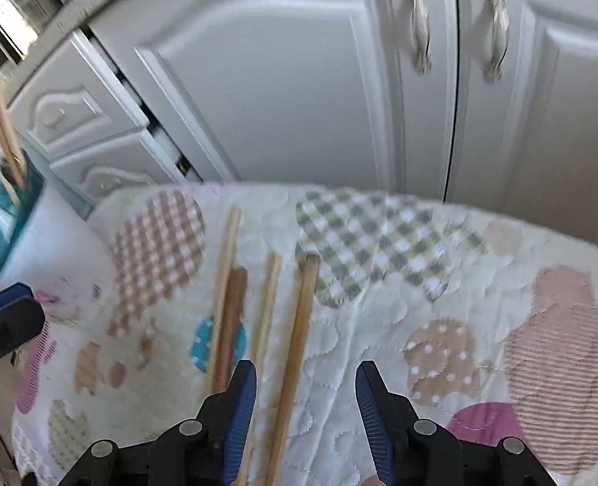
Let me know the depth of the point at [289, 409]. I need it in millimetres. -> 152 mm.
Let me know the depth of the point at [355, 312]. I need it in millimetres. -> 174 mm.
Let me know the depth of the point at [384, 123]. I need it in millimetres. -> 348 mm.
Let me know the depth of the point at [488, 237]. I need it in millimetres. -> 173 mm.
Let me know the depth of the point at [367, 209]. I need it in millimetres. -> 209 mm.
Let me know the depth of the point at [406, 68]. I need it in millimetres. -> 270 mm.
